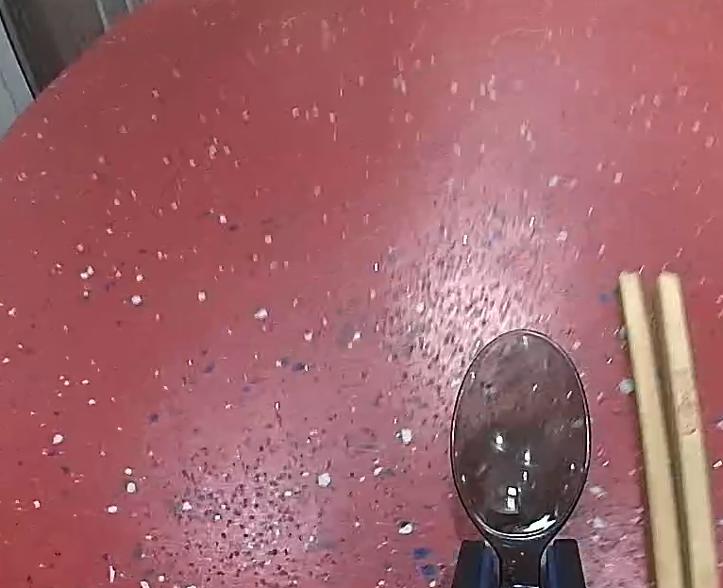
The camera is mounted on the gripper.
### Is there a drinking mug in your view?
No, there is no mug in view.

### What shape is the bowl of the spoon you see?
The bowl of the spoon is oval.

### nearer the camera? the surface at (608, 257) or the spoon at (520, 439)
The spoon at (520, 439).

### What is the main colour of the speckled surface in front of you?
Red

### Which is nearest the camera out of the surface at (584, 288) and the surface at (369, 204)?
The surface at (584, 288).

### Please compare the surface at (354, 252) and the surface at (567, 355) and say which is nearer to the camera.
The surface at (567, 355).

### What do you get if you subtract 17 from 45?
Twenty-eight

